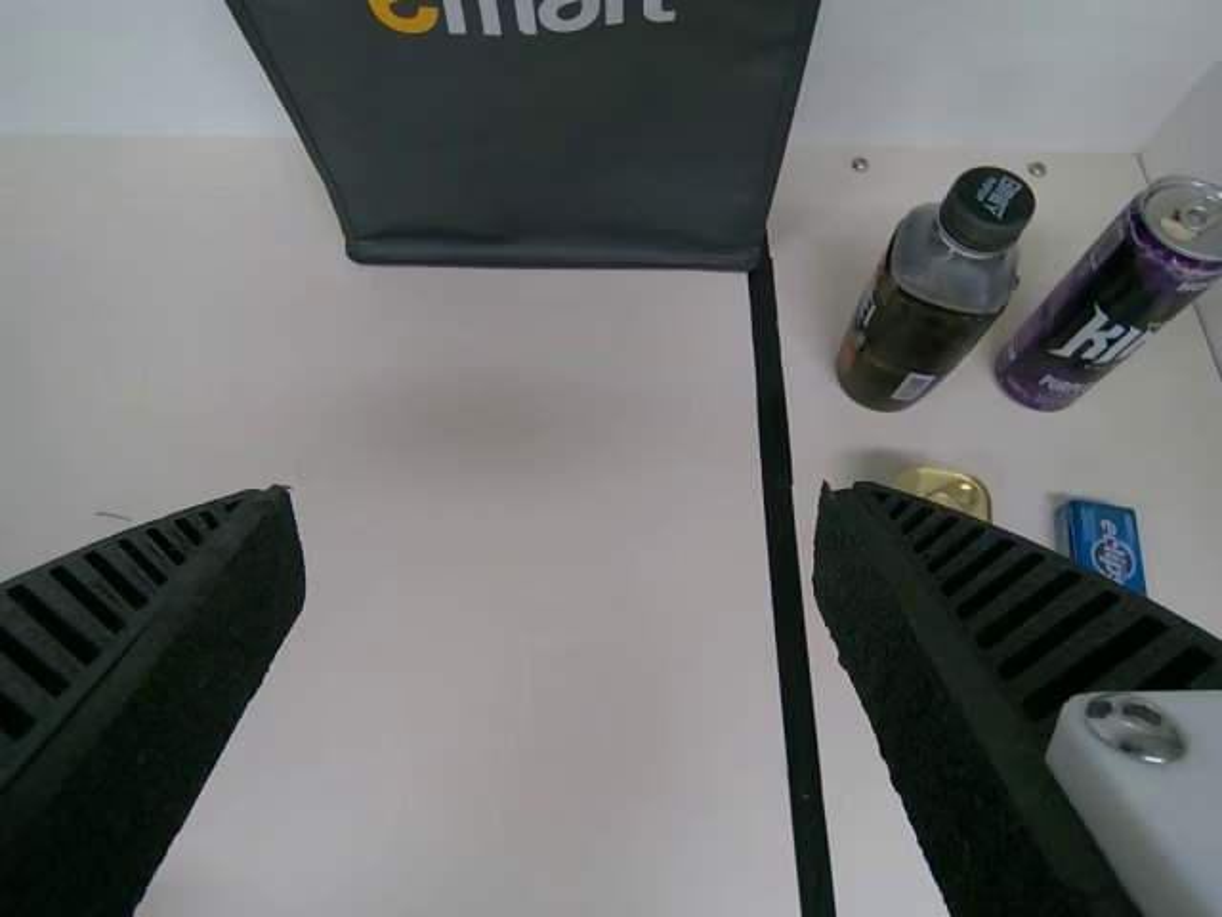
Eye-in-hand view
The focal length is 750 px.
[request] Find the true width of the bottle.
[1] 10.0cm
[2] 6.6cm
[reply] 2
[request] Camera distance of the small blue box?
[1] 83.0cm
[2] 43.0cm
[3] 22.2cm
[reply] 2
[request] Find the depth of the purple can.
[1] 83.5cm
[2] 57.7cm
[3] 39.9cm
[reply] 3
